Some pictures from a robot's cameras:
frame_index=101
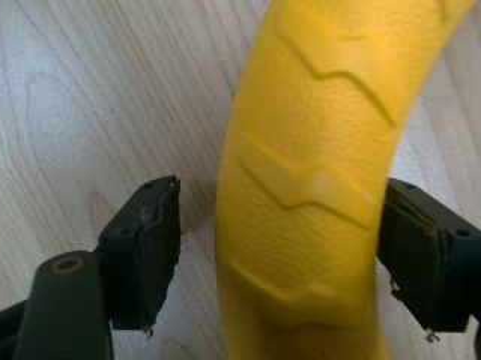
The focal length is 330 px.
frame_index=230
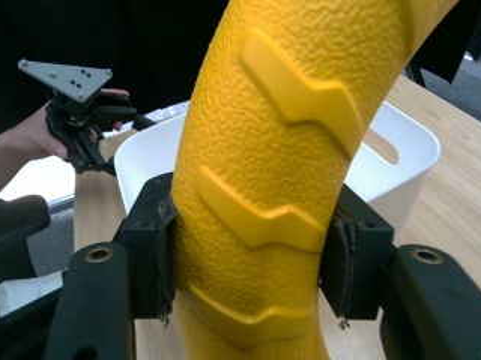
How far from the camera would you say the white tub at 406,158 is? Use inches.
12.3

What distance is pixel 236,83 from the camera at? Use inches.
2.6

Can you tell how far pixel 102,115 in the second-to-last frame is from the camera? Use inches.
4.3

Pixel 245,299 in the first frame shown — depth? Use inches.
2.9

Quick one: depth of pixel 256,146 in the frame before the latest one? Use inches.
2.7

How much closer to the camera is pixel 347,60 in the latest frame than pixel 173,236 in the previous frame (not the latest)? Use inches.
0.9

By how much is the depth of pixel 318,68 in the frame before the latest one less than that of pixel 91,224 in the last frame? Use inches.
15.3

